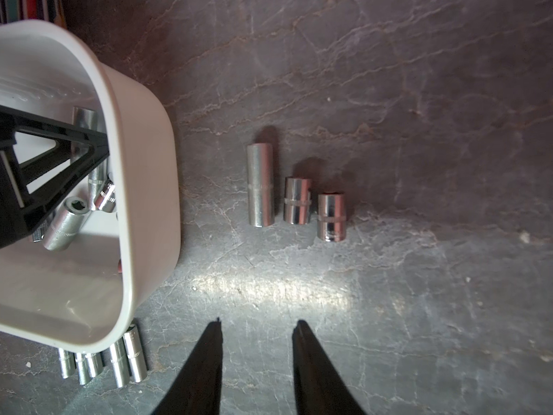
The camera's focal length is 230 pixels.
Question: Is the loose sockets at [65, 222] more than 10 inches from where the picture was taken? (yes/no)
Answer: No.

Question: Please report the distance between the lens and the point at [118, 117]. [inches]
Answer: 3.8 inches.

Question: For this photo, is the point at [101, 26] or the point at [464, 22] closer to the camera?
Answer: The point at [464, 22].

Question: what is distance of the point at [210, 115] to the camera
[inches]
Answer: 6.1 inches.

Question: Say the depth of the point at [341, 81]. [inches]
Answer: 5.4 inches.

